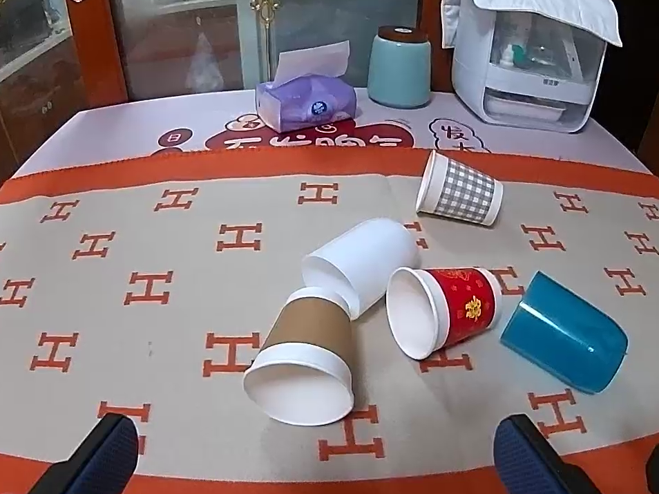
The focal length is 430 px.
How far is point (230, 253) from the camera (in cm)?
42.0
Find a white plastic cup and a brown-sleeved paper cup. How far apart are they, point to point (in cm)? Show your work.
White plastic cup: at (356, 264), depth: about 33.2 cm
Brown-sleeved paper cup: at (299, 379), depth: about 31.4 cm
Offset across the image: about 9.8 cm
Depth offset = 33.2 - 31.4 = 1.8 cm
Distance = sqrt(offset across the image^2 + depth offset^2) = sqrt(9.8^2 + 1.8^2) = 10.0 cm
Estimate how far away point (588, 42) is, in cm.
50.7
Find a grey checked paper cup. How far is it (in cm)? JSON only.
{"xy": [460, 192], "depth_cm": 41.4}
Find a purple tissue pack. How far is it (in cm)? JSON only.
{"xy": [307, 101], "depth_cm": 58.6}
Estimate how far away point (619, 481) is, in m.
0.246
